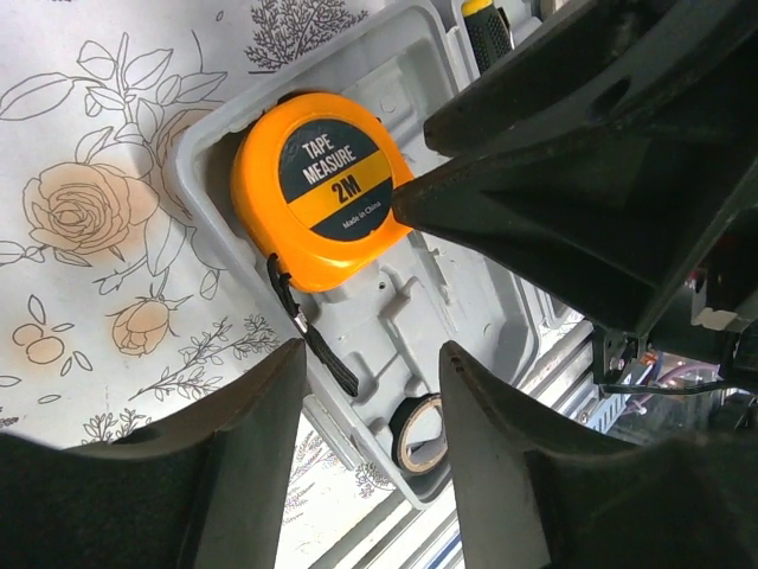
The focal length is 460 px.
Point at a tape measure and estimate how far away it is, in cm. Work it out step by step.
Position in the image: (320, 168)
Opposite edges: (267, 112), (374, 259)
Size in pixels = √((374 − 267)² + (259 − 112)²) = 182 px
Actual size ≈ 5.6 cm
Depth = focal length × actual size / size in pixels = 460 × 5.6 / 182 = 14.2 cm
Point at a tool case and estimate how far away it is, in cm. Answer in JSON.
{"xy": [430, 293], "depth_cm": 21.5}
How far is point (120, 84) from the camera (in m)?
0.132
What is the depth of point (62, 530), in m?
0.040
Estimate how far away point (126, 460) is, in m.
0.044
